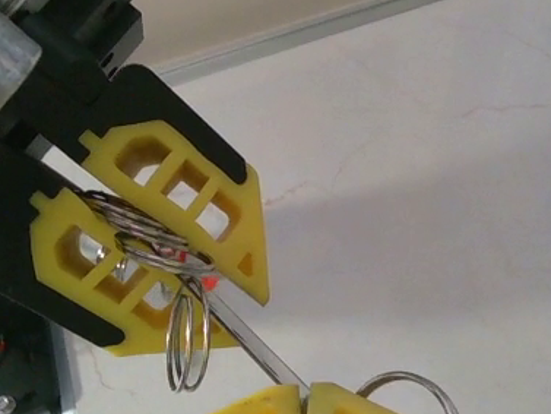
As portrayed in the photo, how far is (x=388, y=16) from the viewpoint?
2.239 ft

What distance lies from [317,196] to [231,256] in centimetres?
37.1

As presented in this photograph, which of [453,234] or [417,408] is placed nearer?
[417,408]

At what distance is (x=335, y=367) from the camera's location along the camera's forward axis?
41.1 cm

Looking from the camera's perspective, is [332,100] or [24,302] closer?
[24,302]

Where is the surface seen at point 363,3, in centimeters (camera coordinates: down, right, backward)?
(-26.9, 11.7, -75.8)

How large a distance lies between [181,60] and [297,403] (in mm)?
670

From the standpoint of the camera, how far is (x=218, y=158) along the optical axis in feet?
0.452

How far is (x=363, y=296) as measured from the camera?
0.444m

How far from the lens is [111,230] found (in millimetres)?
129

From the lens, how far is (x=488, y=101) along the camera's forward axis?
562 mm

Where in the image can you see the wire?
[257, 354]

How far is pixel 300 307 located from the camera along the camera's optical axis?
444 mm

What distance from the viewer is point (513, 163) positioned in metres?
0.511

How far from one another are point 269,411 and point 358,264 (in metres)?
0.388

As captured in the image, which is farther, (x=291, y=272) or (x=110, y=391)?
(x=291, y=272)

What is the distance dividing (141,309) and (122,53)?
7.8 centimetres

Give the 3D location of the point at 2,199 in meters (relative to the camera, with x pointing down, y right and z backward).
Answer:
(-0.002, -0.056, -0.121)
